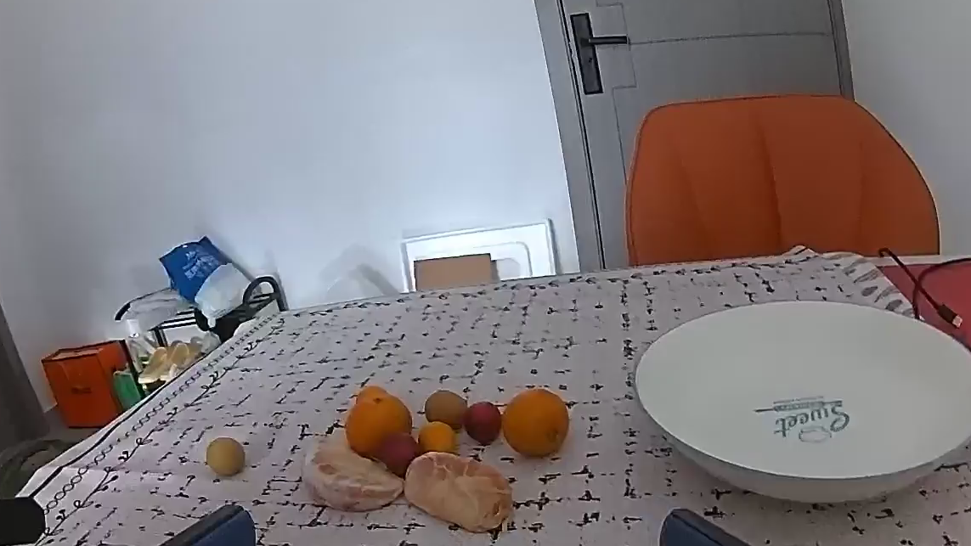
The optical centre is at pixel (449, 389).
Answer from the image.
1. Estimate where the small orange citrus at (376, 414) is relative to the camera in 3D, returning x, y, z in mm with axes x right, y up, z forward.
[-48, -33, 387]
